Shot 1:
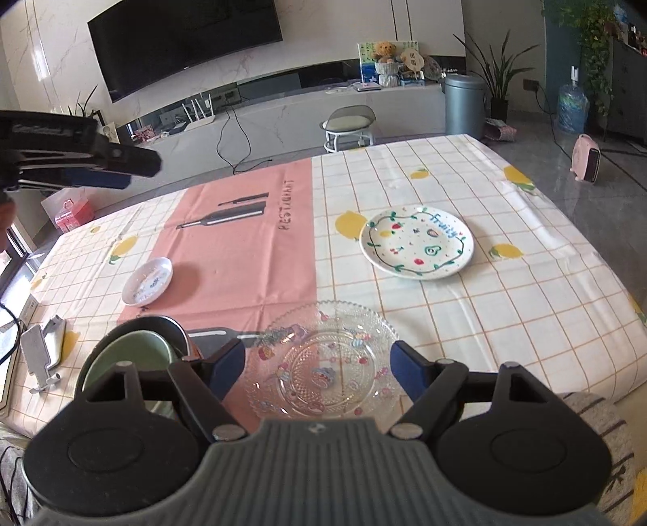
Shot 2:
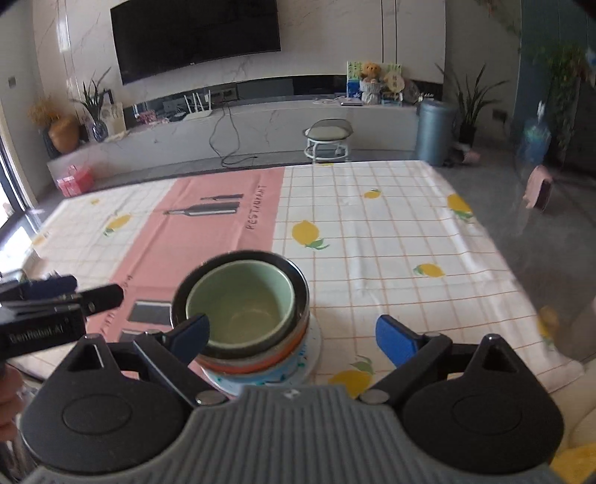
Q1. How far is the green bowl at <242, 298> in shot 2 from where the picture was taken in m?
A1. 0.27

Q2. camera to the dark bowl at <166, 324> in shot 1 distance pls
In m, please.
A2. 0.22

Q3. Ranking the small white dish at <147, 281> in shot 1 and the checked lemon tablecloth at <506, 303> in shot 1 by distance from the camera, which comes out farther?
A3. small white dish

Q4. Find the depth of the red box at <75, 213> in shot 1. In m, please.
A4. 1.58

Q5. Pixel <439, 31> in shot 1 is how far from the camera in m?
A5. 1.35

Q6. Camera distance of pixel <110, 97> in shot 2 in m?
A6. 1.64

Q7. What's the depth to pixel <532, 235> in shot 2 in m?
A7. 1.02

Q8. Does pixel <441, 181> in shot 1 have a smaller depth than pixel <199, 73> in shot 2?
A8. yes

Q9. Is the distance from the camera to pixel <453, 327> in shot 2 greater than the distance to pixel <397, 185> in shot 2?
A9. no

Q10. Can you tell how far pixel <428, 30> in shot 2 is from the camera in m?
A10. 1.32

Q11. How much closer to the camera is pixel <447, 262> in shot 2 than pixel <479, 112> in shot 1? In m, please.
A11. 0.93

